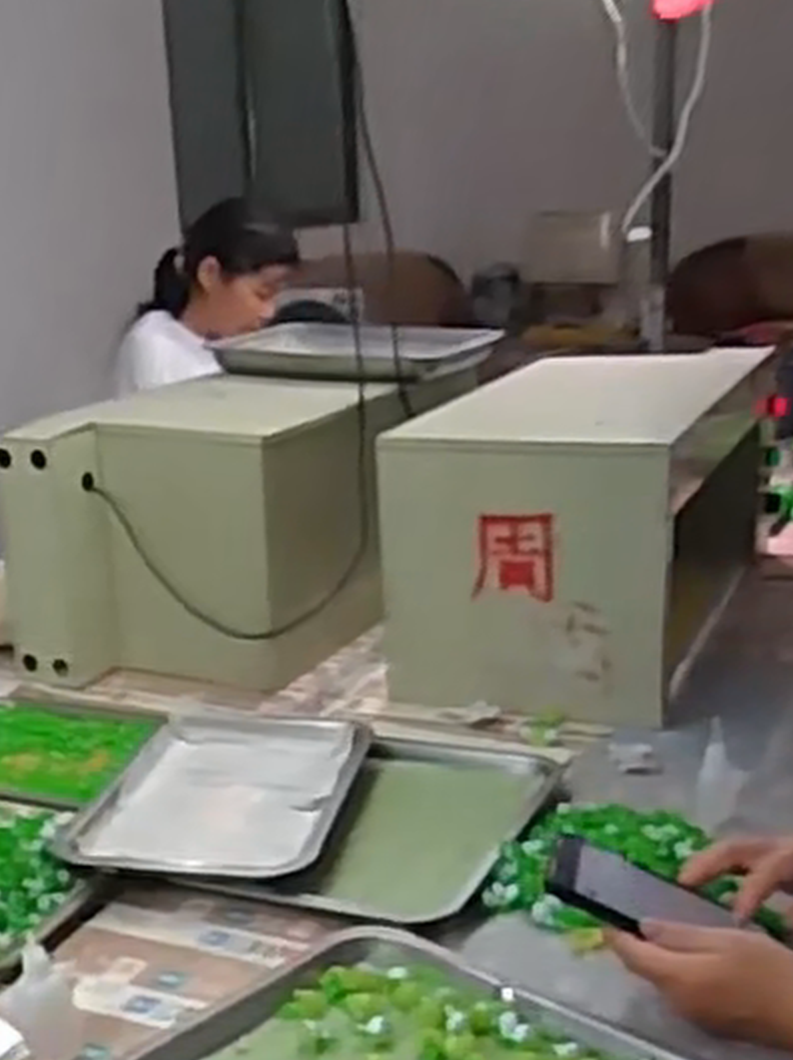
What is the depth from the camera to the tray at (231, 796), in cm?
118.5
